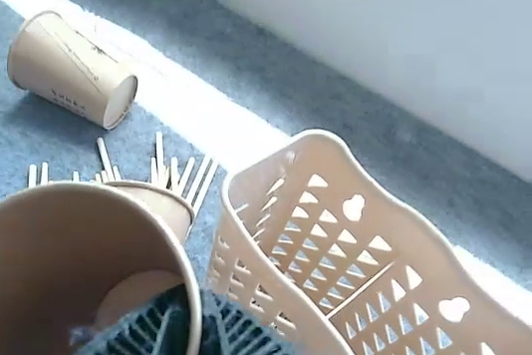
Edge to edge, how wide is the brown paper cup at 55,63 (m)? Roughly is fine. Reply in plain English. The width across the brown paper cup at 55,63 works out to 0.06 metres.
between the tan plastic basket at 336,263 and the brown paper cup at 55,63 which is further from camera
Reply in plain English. Ranking the tan plastic basket at 336,263 and the brown paper cup at 55,63 by depth, the farther comes out as the brown paper cup.
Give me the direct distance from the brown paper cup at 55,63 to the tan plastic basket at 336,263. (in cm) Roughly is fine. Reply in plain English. The distance separating the brown paper cup at 55,63 and the tan plastic basket at 336,263 is roughly 27 centimetres.
